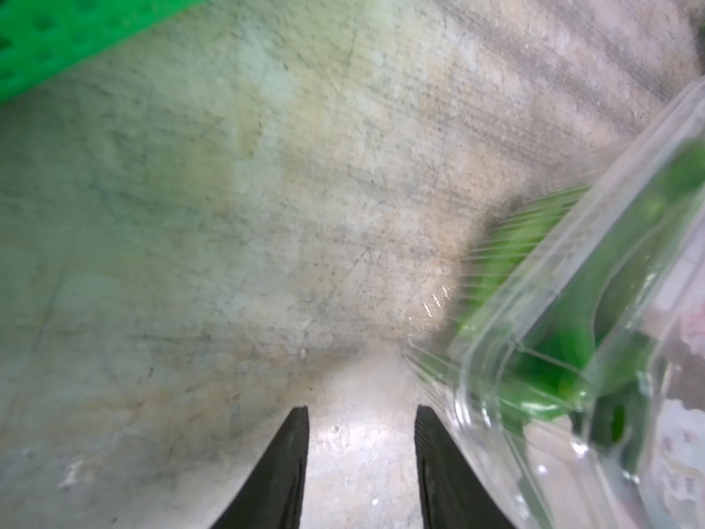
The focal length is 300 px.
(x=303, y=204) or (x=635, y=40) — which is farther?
(x=635, y=40)

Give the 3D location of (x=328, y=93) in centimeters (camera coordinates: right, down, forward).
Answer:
(-0.9, -5.9, 10.7)

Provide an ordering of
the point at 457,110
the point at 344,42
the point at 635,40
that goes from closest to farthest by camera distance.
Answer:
the point at 344,42
the point at 457,110
the point at 635,40

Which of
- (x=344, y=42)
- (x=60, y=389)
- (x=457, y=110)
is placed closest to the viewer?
(x=60, y=389)

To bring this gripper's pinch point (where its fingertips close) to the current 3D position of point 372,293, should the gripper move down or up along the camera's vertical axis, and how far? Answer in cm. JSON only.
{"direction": "up", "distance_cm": 3.8}

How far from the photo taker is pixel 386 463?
0.125 m

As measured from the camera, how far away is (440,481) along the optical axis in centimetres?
7.0

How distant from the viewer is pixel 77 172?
0.082m

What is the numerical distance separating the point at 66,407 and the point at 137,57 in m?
0.092

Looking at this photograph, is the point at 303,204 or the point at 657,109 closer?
the point at 303,204

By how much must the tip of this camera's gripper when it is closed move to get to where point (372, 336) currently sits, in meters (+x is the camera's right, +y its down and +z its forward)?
(0.004, -0.021, 0.023)

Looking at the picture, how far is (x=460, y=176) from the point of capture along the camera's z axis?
5.27 inches

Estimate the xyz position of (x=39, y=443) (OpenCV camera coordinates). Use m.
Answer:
(-0.082, 0.044, 0.082)

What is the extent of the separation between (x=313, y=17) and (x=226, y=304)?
0.321 ft

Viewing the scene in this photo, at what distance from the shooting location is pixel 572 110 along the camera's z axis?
0.165 metres

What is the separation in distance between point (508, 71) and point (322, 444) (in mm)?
180

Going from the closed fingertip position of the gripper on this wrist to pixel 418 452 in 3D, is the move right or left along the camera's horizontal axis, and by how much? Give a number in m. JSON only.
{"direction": "right", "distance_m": 0.017}

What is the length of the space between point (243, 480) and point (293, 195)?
0.092m

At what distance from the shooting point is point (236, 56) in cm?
9.5

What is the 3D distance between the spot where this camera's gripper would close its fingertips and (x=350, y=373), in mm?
23

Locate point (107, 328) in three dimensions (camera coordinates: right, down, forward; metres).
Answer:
(-0.068, 0.017, 0.086)

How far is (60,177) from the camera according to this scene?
0.264 ft

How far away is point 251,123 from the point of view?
9.8 cm

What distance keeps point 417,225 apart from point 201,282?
84 millimetres

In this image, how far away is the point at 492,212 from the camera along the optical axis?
14.3 cm

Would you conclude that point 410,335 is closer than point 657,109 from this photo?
Yes

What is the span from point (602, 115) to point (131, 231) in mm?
250
